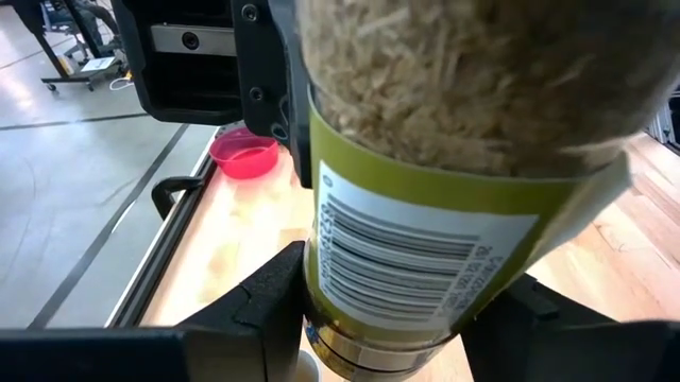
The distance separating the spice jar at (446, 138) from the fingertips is 3 inches.
